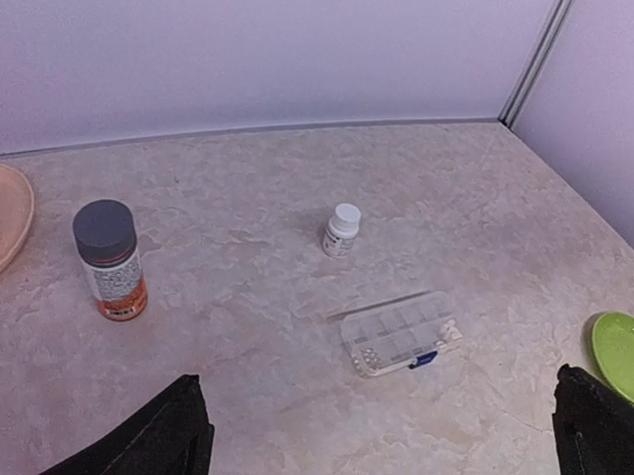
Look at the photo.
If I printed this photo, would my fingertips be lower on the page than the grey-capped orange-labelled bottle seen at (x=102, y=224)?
Yes

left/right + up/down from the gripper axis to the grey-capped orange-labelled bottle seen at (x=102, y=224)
8.3 inches left, then 2.0 inches down

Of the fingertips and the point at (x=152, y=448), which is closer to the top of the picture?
The fingertips

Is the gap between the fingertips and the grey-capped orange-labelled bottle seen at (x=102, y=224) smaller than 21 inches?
Yes

